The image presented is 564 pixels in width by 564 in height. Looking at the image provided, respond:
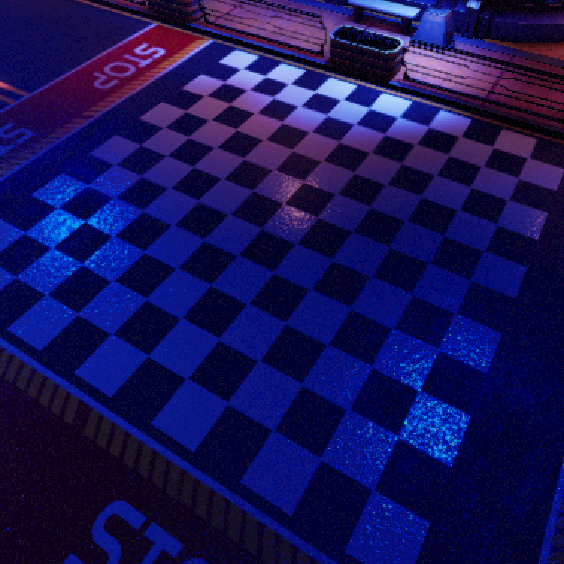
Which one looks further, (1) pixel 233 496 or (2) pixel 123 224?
(2) pixel 123 224

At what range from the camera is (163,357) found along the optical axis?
9.05 m

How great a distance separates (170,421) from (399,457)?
378cm

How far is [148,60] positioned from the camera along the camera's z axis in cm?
1573

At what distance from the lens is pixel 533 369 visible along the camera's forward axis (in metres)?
8.27

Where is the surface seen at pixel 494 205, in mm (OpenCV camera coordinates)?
(5028, -1824, 10725)

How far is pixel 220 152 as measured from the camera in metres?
12.6

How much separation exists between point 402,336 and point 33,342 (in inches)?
271

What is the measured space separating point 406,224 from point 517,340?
3458 mm

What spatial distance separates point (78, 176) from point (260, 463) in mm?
8564

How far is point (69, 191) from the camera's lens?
473 inches

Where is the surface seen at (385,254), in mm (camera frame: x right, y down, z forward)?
(2264, -617, 10095)

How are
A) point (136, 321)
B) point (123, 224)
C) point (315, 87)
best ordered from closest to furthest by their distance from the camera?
point (136, 321) < point (123, 224) < point (315, 87)

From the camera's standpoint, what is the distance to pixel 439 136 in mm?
12400

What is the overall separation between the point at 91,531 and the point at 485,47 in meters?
16.5

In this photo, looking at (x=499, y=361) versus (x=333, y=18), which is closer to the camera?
(x=499, y=361)

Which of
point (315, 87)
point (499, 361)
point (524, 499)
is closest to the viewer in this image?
point (524, 499)

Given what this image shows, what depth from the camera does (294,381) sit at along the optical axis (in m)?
8.55

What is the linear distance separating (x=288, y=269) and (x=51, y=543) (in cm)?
588

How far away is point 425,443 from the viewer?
7.70 meters

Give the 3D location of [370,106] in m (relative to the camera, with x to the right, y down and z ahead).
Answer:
(2.62, -5.14, 13.42)

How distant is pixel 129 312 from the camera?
383 inches

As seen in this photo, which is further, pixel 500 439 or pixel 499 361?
pixel 499 361
